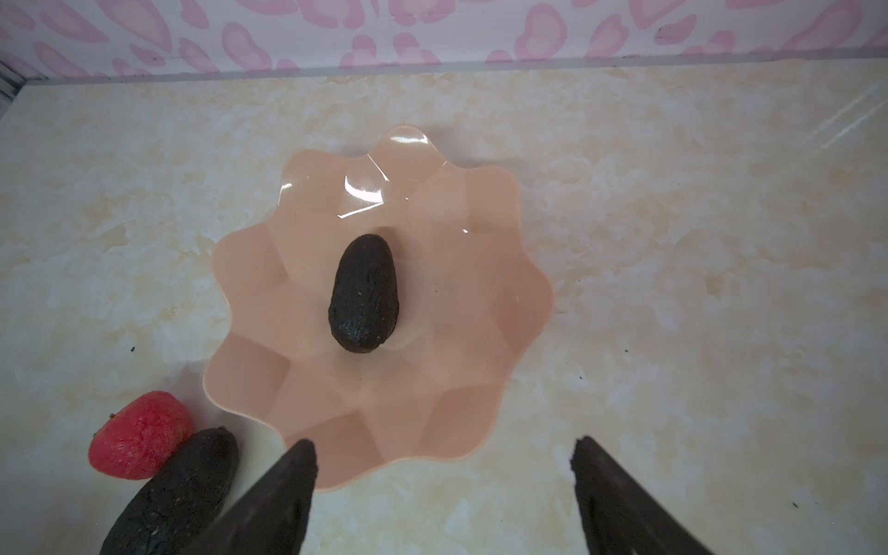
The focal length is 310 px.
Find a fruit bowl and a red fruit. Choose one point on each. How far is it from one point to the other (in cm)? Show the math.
Fruit bowl: pixel (386, 405), depth ≈ 24.3 cm
Red fruit: pixel (143, 434), depth ≈ 22.4 cm
Difference in the image plane ≈ 17.3 cm
Depth difference = 24.3 - 22.4 = 1.9 cm
Total distance = sqrt(difference in the image plane^2 + depth difference^2) = sqrt(17.3^2 + 1.9^2) = 17.4 cm
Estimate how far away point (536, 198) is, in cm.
30.6
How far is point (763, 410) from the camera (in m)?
0.23
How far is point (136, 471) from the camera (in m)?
0.22
